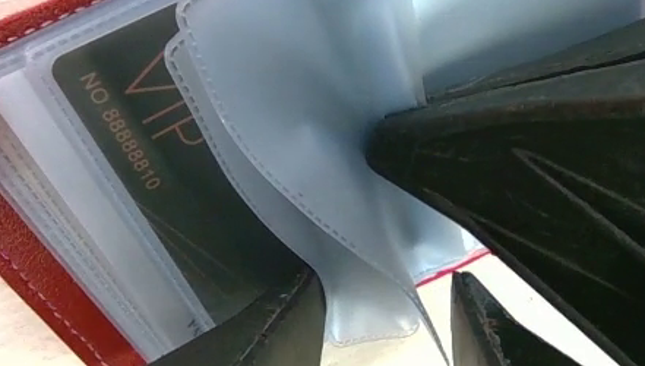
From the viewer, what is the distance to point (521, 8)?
0.456 ft

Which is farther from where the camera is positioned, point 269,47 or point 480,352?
point 269,47

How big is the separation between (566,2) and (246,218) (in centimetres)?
8.7

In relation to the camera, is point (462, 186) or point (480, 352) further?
point (462, 186)

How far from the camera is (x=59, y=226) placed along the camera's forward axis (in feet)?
0.44

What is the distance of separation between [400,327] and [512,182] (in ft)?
0.20

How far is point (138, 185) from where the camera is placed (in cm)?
13.3

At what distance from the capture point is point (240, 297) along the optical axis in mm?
150

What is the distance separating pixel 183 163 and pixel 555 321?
0.14 meters

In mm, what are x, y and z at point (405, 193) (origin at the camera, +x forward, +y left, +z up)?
(154, -21, -3)

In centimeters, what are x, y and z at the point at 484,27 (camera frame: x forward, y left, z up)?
(13.9, -3.7, 3.5)

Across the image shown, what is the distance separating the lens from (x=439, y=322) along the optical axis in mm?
189

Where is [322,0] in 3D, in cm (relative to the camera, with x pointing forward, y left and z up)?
(12.9, -0.1, 3.6)

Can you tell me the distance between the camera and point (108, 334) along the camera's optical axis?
0.506 feet

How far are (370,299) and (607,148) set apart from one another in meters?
0.07

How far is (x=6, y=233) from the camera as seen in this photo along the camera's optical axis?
13.6cm

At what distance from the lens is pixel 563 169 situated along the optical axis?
113 mm

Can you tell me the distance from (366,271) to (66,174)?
69 mm

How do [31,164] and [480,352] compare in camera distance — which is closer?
[480,352]

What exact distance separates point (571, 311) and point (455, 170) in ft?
0.12

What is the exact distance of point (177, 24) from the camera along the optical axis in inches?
4.80
